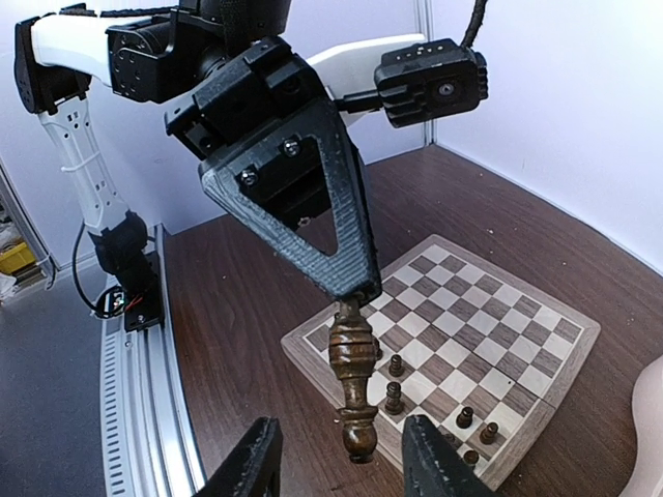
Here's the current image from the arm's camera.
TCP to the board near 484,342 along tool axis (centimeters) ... 22.8
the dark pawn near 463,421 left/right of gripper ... right
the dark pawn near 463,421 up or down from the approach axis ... down
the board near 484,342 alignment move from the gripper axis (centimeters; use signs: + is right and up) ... +16.5, -16.0
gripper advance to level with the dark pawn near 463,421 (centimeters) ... 13.3
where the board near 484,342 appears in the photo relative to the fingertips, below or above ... above
